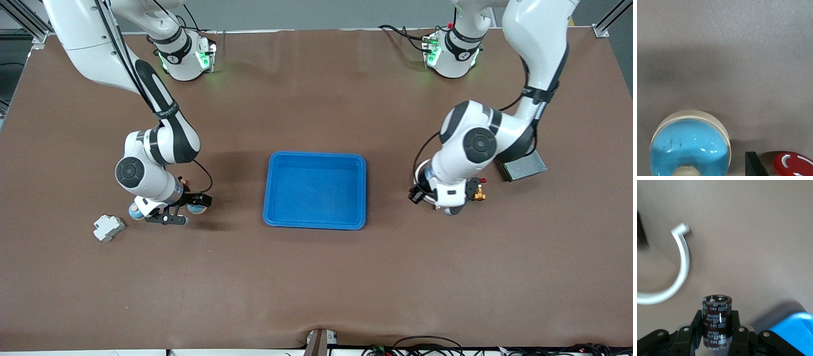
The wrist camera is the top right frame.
The distance between the lens and the blue bell at x=690, y=161 is 13.2cm.
The distance from the camera to the red round push button at x=800, y=168 is 15.8cm.
The distance from the camera to the surface at x=648, y=169 is 17.1cm.
